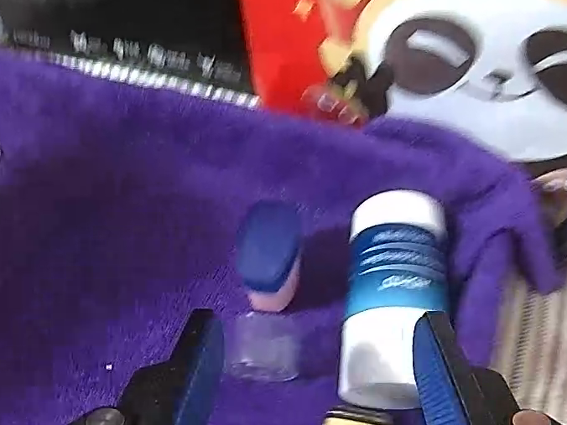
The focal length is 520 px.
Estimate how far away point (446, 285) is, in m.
0.180
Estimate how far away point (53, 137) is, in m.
0.258
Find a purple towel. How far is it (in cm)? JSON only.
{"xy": [100, 229], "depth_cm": 22.6}
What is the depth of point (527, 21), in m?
0.167
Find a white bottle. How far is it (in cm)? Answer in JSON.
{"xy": [398, 232], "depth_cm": 18.3}
